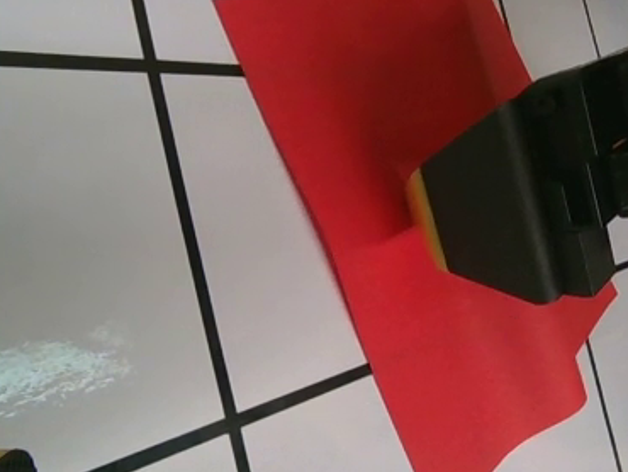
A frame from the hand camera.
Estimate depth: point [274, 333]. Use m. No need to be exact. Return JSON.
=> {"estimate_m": 0.20}
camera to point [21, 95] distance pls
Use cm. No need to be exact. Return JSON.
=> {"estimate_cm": 16}
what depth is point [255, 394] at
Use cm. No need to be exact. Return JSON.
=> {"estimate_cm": 19}
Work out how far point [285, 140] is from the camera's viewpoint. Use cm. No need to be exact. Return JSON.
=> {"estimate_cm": 21}
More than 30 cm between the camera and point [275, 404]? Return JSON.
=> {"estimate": false}
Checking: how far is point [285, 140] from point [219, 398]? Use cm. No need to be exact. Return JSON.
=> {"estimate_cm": 8}
